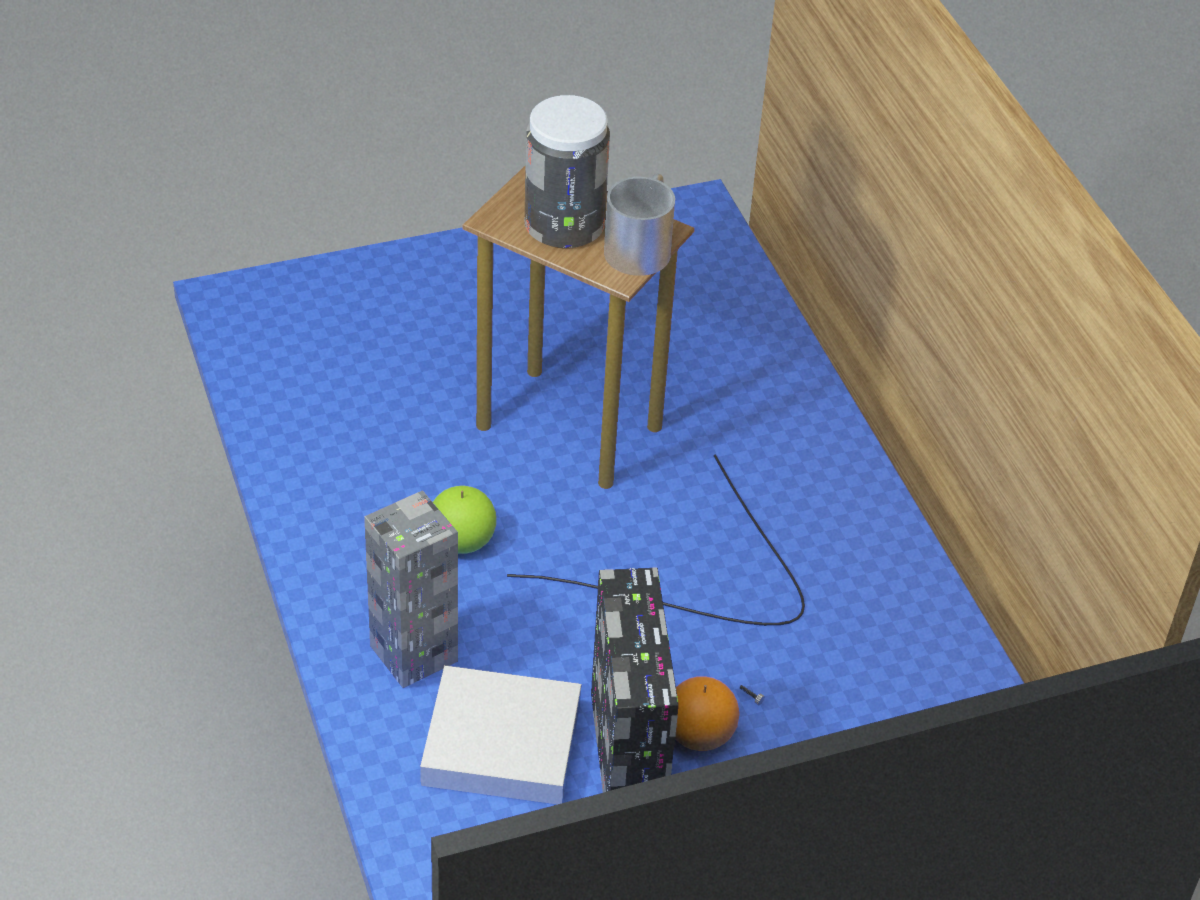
width (the box seen at (501, 735)) (m) ... 0.15
the box seen at (501, 735) depth estimate (m) ... 2.34
